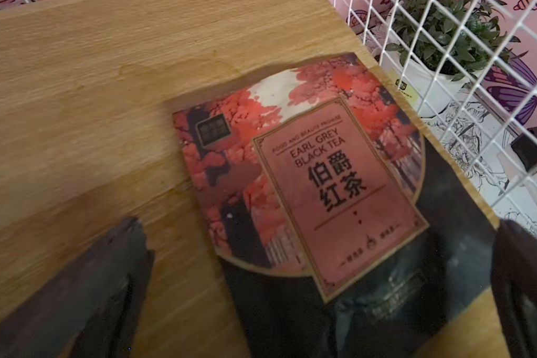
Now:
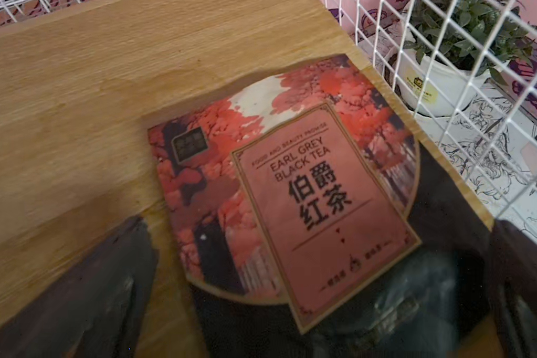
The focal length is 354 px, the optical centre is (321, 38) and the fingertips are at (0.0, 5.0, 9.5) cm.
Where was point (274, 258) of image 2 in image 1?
[298, 235]
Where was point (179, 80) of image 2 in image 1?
[196, 69]
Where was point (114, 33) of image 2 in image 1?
[129, 20]
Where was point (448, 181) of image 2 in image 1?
[449, 173]
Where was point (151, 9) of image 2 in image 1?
out of view
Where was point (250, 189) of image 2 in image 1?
[272, 173]
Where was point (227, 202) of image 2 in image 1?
[251, 184]
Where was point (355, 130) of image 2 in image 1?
[366, 123]
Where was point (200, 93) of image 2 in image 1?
[217, 82]
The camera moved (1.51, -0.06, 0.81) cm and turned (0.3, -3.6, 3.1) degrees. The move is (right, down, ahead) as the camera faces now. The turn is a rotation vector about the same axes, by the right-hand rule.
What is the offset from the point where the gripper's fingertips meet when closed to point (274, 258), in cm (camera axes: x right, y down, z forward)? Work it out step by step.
Same point in image 1: (298, 235)
Lens distortion: small
With the camera's turn undone = (298, 235) rotated by (-0.3, 3.6, -3.1) degrees = (331, 238)
Shift in x = 331 - 274 = 57 px
Pixels from centre = 331 - 321 = 10 px
Depth = (focal length · move right - pixels from centre · move ahead) / shift = (354 · 1.51 - 10 · 0.81) / 57 = (534.54 - 8.1) / 57 = 526.44 / 57 = 9.2 cm
Right of the camera ≈ -1.2 cm
Down from the camera ≈ 5.4 cm
Offset = (right, down, depth) - fingertips = (-1.2, 5.4, 9.2) - (0.0, 5.0, 9.5) = (-1.2, 0.4, -0.3) cm
If I closed now, would that point be between the fingertips? yes
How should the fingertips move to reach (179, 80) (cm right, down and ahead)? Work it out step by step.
Same point in image 1: (196, 69)
Lens distortion: small
With the camera's turn undone = (196, 69) rotated by (-0.3, 3.6, -3.1) degrees = (222, 76)
Shift in x = 222 - 179 = 43 px
Pixels from centre = 222 - 321 = -99 px
Depth = (focal length · move right - pixels from centre · move ahead) / shift = (354 · 1.51 - (-99) · 0.81) / 43 = (534.54 - (-80.19)) / 43 = 614.73 / 43 = 14.3 cm
Right of the camera = (x - centre x) · depth / focal length = (179 - 321) · 14.3 / 354 = -5.7 cm
Down from the camera = (y - centre y) · depth / focal length = (80 - 38) · 14.3 / 354 = 1.7 cm
Offset = (right, down, depth) - fingertips = (-5.7, 1.7, 14.3) - (0.0, 5.0, 9.5) = (-5.7, -3.3, 4.8) cm
If I closed now, would that point be between the fingertips? no
